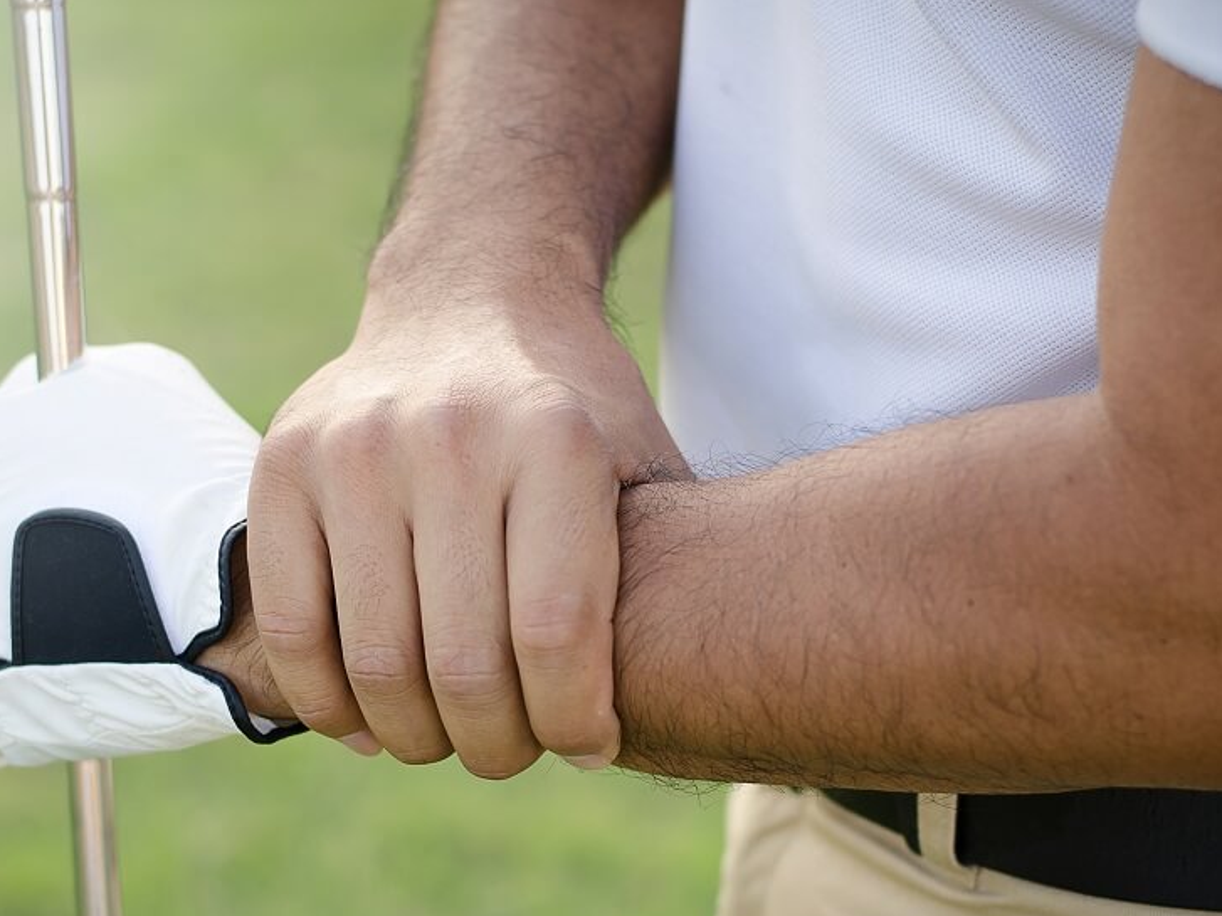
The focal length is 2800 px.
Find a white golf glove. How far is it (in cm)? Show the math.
Location: (84, 557)
Endpoints: (78, 758), (93, 348)
Apparent size = √((93 - 78)² + (758 - 348)²) = 410 px
Actual size ≈ 10.5 cm
Distance from the camera = focal length × actual size / apparent size = 2800 × 10.5 / 410 = 71.7 cm
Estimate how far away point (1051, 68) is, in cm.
66.3
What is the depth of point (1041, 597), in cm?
59.8
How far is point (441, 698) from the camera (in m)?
0.636
